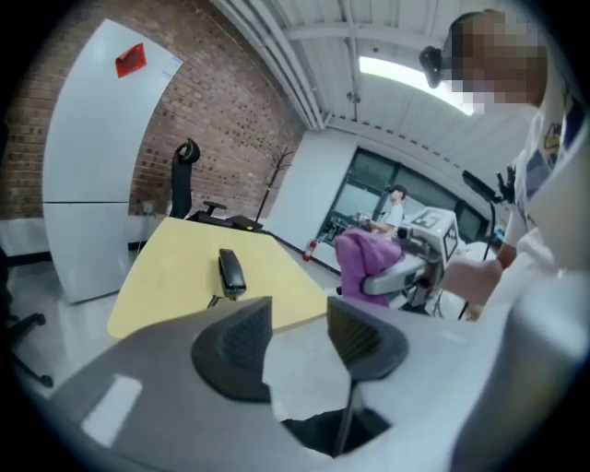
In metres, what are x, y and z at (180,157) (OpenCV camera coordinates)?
(-0.751, -0.476, 0.678)

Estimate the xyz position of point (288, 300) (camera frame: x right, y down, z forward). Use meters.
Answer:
(-0.026, 0.205, 0.387)

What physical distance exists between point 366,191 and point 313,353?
2.753 metres

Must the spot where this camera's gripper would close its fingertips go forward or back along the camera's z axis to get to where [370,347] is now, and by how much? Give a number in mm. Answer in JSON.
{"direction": "back", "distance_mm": 48}

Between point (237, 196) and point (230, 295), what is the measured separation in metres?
1.976

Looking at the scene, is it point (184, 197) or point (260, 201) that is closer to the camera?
point (184, 197)

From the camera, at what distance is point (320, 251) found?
2.895 metres

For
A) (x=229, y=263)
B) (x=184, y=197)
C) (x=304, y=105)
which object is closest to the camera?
(x=229, y=263)

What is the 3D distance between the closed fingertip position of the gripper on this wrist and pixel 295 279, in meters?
0.420

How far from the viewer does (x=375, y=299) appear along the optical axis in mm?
163

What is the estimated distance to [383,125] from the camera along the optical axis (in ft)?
6.165

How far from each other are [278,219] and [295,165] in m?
1.218

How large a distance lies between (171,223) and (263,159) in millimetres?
1942

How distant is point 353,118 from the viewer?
2.082m

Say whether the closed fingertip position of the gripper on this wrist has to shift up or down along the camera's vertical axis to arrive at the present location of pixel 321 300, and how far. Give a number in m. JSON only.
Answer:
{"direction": "down", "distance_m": 0.184}

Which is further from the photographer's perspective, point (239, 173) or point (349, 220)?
point (349, 220)

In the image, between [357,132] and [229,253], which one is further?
[357,132]

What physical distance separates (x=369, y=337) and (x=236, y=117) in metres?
1.979

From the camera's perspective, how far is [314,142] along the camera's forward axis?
2611mm

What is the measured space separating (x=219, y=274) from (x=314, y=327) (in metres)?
1.275

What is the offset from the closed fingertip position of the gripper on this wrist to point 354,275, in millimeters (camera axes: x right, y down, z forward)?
(65, 3, 56)

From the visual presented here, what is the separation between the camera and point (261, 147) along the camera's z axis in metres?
1.877

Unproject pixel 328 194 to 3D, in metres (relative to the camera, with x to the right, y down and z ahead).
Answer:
(0.615, -0.703, 2.629)

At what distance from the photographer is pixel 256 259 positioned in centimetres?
53.6

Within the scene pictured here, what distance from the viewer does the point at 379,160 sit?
2.434m

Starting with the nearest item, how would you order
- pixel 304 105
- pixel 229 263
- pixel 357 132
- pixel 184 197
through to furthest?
1. pixel 229 263
2. pixel 184 197
3. pixel 304 105
4. pixel 357 132

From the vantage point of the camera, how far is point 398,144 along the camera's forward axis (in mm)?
1919
